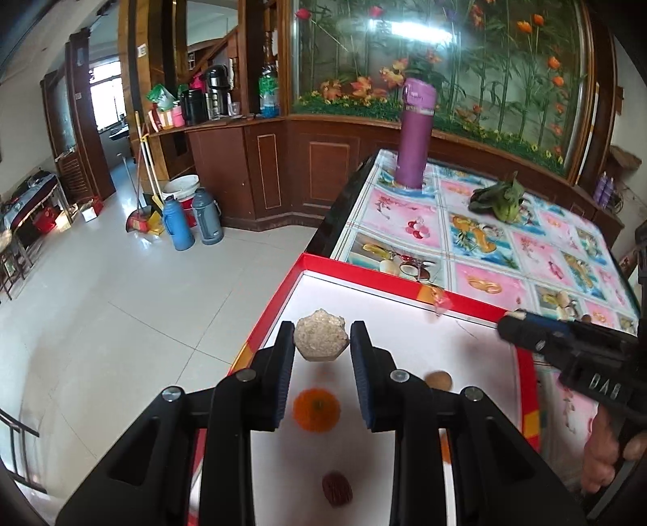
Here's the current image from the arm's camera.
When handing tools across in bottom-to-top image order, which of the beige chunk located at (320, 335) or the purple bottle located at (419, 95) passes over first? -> The beige chunk
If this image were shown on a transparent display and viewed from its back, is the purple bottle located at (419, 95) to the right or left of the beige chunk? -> Left
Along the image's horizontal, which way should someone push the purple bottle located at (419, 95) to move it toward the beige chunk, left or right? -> Left
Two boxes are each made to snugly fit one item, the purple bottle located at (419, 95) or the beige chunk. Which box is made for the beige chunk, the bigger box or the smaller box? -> The smaller box
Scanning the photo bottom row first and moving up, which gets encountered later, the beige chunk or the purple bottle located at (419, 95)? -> The purple bottle
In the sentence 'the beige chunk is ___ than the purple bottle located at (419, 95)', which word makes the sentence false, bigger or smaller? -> Bigger
